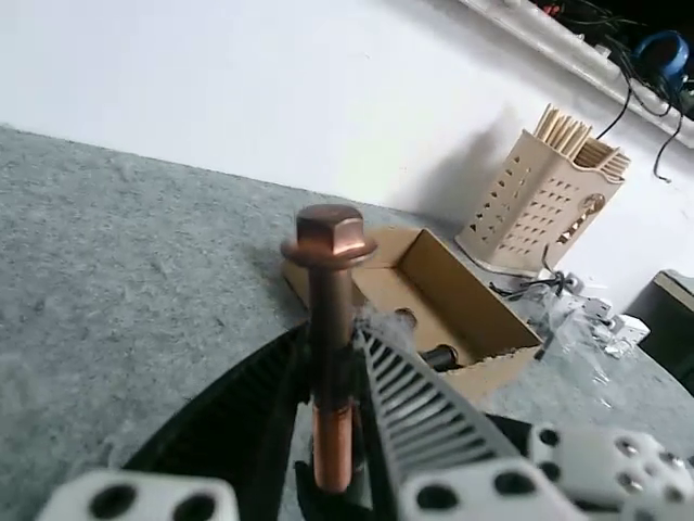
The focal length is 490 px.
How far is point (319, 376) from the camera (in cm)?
11.4
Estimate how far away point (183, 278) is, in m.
0.330
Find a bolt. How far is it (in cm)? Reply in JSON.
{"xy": [329, 327], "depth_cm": 10.8}
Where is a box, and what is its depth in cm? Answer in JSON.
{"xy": [492, 365], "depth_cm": 34.2}
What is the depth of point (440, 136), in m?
0.597
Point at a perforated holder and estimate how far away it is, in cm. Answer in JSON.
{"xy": [549, 189], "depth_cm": 58.0}
